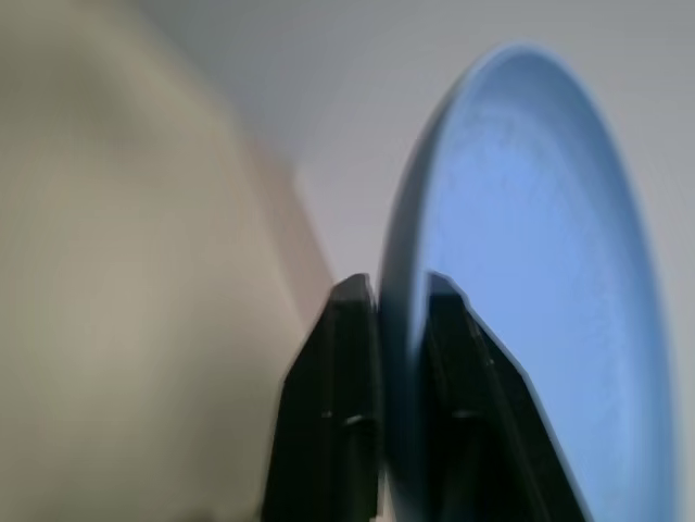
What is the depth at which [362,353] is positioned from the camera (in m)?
0.07

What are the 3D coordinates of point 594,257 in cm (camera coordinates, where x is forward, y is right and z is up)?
(19.3, 11.4, 0.2)

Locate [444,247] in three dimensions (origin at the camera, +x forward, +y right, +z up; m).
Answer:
(0.123, 0.029, 0.004)

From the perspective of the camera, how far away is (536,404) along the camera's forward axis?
0.06 meters

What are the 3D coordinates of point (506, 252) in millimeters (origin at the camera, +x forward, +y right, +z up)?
(149, 57, 3)

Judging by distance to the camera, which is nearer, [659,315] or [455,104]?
[455,104]

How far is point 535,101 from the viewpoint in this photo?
0.497ft

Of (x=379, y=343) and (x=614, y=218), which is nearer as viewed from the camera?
(x=379, y=343)

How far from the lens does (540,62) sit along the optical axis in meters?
0.14

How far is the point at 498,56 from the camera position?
0.13m

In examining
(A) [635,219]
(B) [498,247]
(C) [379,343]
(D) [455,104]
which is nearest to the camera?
(C) [379,343]

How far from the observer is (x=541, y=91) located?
151 mm

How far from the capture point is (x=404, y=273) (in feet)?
0.25

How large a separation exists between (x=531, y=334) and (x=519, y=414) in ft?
0.35

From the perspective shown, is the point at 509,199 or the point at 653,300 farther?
the point at 653,300

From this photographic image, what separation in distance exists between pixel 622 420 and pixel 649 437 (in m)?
0.02

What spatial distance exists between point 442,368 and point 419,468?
0.02m

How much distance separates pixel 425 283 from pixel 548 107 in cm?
11.9

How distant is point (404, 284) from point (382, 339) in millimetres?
10

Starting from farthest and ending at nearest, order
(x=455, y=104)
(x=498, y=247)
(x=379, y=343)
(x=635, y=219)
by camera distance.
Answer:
1. (x=635, y=219)
2. (x=498, y=247)
3. (x=455, y=104)
4. (x=379, y=343)

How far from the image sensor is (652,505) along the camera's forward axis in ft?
0.59

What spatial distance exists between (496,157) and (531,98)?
27mm

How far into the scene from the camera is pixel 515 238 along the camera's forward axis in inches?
6.06
